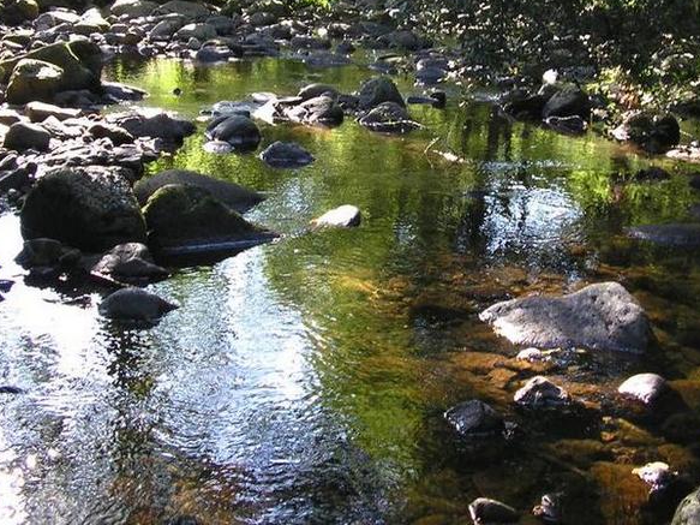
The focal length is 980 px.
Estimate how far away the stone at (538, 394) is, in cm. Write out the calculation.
Opposite edges: (512, 399), (570, 397)
Physical size ≈ 32.0 cm
Apparent size = √((570 - 512)² + (399 - 397)²) = 58 px
Distance = focal length × physical size / apparent size = 980 × 32.0 / 58 = 540.7 cm
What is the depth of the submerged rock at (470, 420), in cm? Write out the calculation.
Opposite edges: (444, 421), (500, 414)
Physical size ≈ 28.9 cm
Apparent size = √((500 - 444)² + (421 - 414)²) = 56 px
Distance = focal length × physical size / apparent size = 980 × 28.9 / 56 = 505.8 cm
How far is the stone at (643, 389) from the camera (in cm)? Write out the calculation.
Opposite edges: (616, 389), (670, 389)
Physical size ≈ 29.9 cm
Apparent size = 670 - 616 = 54 px
Distance = focal length × physical size / apparent size = 980 × 29.9 / 54 = 542.6 cm
